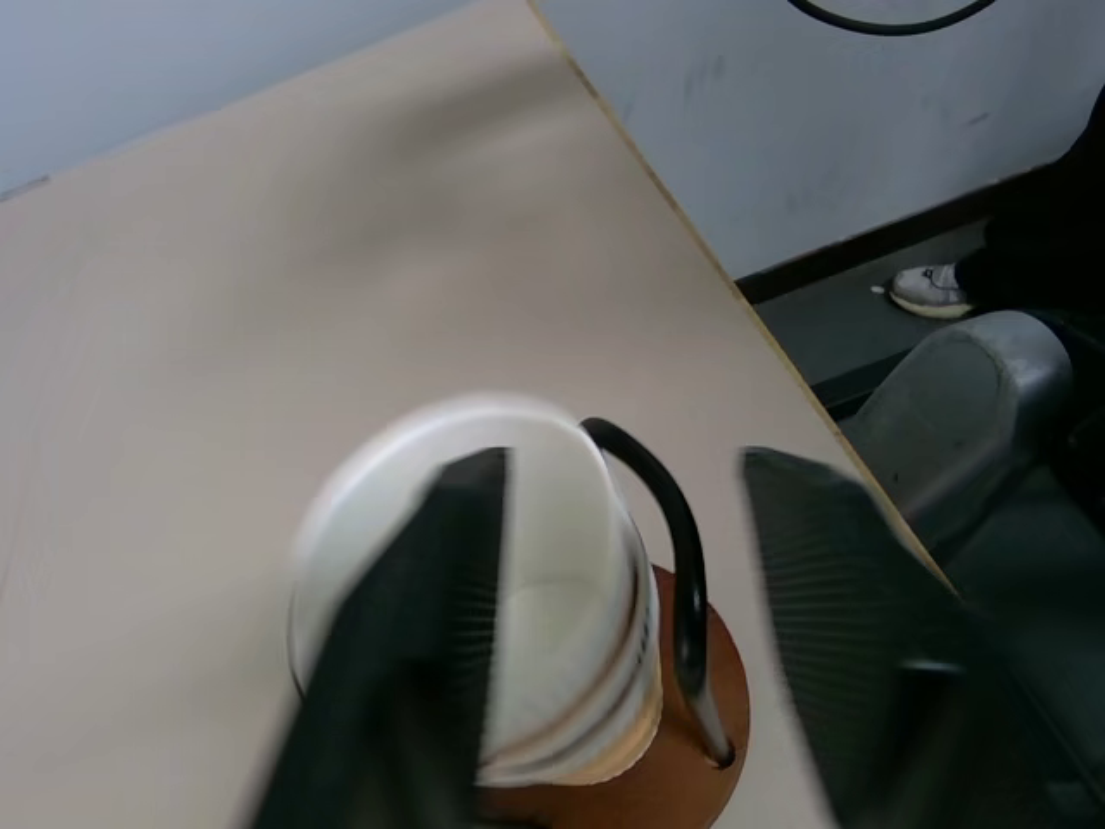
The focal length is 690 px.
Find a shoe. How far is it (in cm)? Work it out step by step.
Position in the image: (926, 292)
Edge pixels: (931, 266), (931, 316)
Size in the image = 316 - 266 = 50 px
Real size ~ 9.2 cm
Depth = focal length * real size / size in the image = 690 * 9.2 / 50 = 127.0 cm
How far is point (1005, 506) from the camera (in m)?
0.415
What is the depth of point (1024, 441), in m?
0.379
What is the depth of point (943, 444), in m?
0.403
